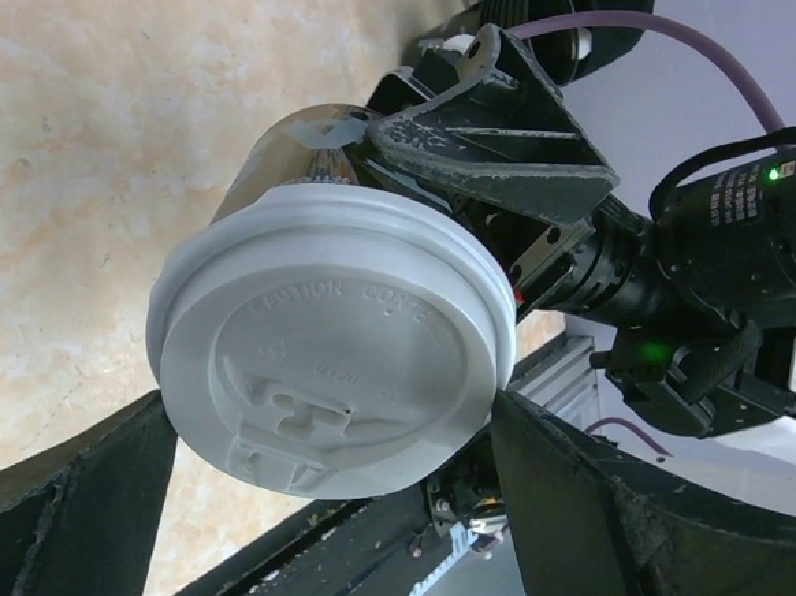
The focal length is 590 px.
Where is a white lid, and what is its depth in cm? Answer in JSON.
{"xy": [333, 320], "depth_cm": 12.2}
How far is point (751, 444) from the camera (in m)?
0.315
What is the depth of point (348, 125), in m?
0.171
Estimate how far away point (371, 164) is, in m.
0.158
